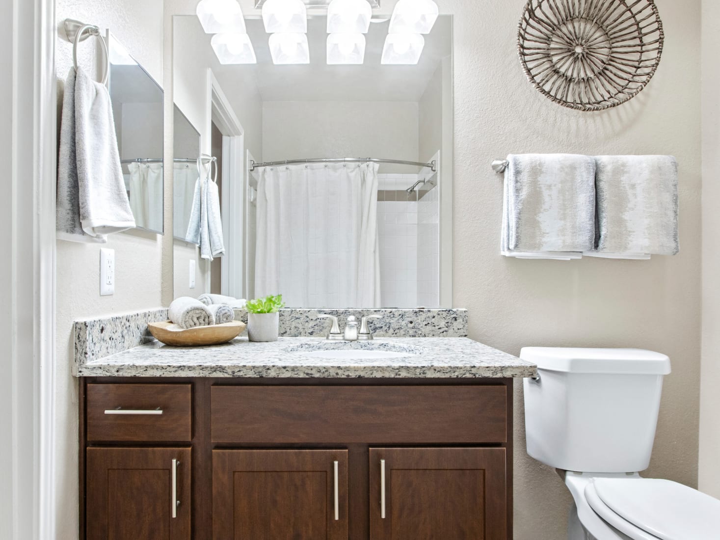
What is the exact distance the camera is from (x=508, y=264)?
185 cm

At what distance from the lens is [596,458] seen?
5.14 ft

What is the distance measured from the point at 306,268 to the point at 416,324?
441 mm

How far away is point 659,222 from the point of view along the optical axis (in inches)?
68.4

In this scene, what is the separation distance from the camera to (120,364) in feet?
3.92

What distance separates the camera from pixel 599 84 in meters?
1.86

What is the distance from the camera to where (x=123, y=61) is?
4.53ft

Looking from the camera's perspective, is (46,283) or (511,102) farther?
(511,102)

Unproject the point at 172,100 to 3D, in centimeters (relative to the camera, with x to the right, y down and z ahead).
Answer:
(-67, -61, 177)

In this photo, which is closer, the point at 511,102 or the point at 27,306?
the point at 27,306

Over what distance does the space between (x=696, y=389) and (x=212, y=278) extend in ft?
5.73

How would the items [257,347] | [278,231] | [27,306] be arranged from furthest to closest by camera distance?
1. [278,231]
2. [257,347]
3. [27,306]

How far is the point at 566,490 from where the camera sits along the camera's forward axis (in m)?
1.83

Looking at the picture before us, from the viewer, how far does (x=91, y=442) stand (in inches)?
47.9

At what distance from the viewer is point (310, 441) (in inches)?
49.1

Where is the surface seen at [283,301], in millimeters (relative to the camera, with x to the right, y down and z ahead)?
(-278, 114, 1822)

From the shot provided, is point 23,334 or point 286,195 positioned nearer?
point 23,334

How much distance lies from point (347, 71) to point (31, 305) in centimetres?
132

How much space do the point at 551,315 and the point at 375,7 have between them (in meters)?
1.25

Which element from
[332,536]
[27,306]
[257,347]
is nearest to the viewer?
[27,306]

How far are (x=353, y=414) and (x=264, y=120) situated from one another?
114 cm

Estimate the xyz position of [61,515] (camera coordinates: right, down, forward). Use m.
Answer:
(-0.69, 0.57, 1.13)

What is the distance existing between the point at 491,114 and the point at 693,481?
4.78 feet
